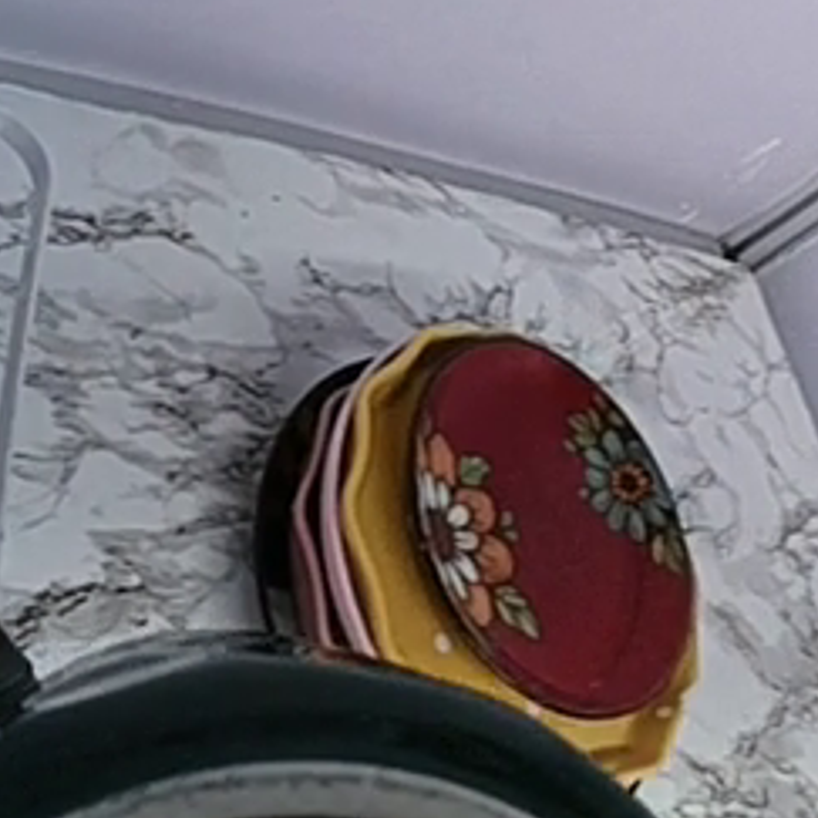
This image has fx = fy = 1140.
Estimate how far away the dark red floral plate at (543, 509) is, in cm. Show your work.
Physical size: about 15.8 cm
Edges: (465, 347), (634, 710)
Size in pixels = sqrt((634 - 465)^2 + (710 - 347)^2) = 400 px
Depth = focal length * physical size / size in pixels = 1140 * 15.8 / 400 = 45.0 cm
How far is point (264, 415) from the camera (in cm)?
47.1
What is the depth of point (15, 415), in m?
0.404
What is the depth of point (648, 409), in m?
0.643
